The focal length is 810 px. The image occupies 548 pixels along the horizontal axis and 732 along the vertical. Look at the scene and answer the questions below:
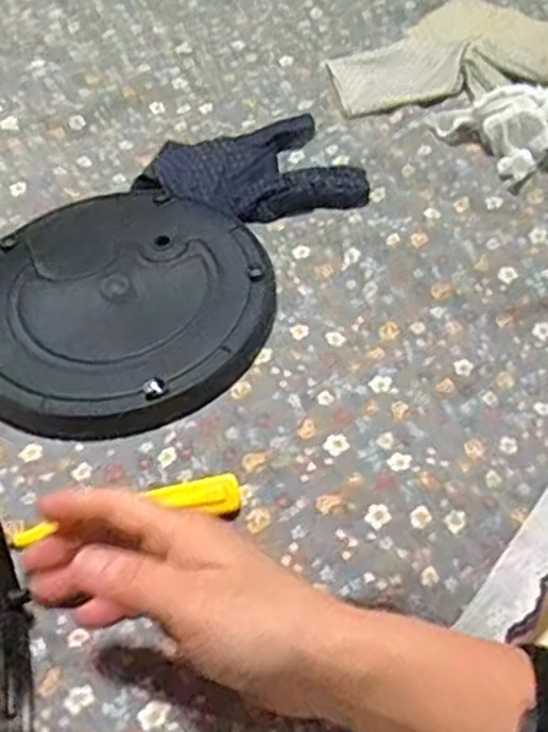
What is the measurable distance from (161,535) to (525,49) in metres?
0.517

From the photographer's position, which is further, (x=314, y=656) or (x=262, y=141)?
(x=262, y=141)

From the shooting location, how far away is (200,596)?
0.345 meters

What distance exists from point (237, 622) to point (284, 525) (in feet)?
0.319

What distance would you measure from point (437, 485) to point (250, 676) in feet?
0.500

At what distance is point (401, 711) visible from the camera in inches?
13.68

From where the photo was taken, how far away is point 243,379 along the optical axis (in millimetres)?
482

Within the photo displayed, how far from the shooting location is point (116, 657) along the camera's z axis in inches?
16.17

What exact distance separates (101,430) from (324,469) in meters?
0.126

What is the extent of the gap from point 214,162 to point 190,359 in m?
0.198

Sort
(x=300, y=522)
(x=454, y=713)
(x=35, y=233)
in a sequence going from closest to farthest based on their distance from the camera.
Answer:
(x=454, y=713)
(x=300, y=522)
(x=35, y=233)

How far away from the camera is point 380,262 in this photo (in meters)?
0.549

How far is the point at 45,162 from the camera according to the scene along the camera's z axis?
610 millimetres

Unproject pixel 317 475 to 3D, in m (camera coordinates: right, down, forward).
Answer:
(0.024, 0.058, 0.448)

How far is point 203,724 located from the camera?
1.272 feet

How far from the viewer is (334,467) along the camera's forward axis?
450mm

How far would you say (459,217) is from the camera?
0.566 meters

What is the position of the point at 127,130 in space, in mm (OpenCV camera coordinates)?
(-121, -195, 664)

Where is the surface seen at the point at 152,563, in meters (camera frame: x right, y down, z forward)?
(-0.051, 0.082, 0.362)

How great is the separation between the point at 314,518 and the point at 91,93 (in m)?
0.433

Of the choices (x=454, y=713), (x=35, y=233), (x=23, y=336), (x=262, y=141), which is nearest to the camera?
(x=454, y=713)

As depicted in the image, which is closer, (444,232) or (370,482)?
(370,482)
